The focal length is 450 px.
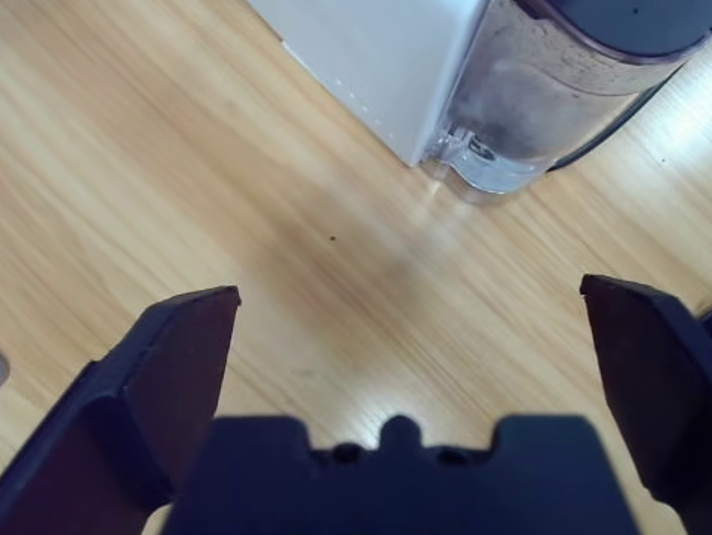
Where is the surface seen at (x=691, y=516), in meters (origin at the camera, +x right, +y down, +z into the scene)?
(0.059, 0.044, 0.069)

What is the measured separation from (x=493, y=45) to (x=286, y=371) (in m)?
0.214

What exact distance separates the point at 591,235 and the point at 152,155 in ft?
1.012

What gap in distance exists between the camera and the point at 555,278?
30.9cm

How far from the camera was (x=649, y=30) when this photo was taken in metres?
0.154

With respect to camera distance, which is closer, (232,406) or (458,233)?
(232,406)

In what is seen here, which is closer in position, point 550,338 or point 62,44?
point 550,338

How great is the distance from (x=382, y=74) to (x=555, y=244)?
0.544ft

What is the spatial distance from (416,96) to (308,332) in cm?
15.6

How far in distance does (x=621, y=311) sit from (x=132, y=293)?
284 mm

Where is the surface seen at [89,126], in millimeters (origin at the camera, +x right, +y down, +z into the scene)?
(-173, -90, 317)

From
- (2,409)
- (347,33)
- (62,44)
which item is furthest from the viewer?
(62,44)

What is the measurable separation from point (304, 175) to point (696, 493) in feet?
0.931

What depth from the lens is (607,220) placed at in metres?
0.319

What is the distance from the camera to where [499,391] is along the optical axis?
291 millimetres

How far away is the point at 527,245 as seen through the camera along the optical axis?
12.31 inches

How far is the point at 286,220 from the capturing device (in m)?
0.310

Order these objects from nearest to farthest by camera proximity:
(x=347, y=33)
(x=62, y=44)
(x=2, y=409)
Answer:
(x=347, y=33) < (x=2, y=409) < (x=62, y=44)

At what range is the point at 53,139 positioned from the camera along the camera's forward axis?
31.5cm

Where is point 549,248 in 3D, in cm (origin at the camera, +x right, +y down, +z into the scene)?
(13.9, -1.4, 31.3)

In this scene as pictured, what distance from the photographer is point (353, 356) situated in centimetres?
29.3

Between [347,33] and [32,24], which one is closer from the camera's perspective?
[347,33]

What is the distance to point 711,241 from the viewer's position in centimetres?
31.9
